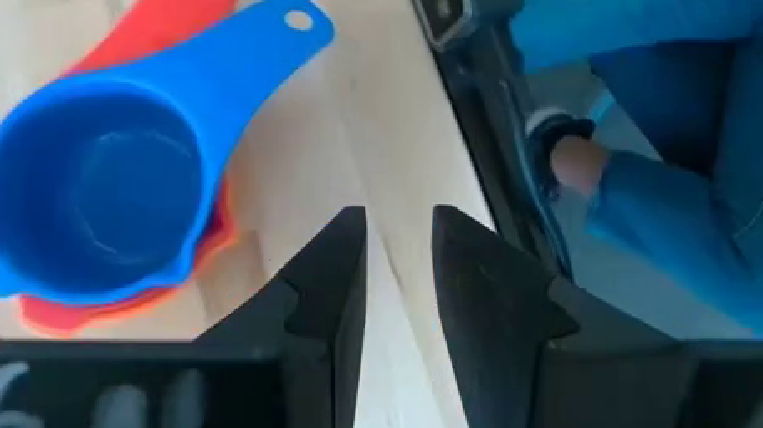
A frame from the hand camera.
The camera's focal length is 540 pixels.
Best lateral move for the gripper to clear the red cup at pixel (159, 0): right.
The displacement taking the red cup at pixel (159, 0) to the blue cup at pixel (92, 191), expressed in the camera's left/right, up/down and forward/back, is 30 millimetres left, 70 millimetres down and 11 millimetres forward.
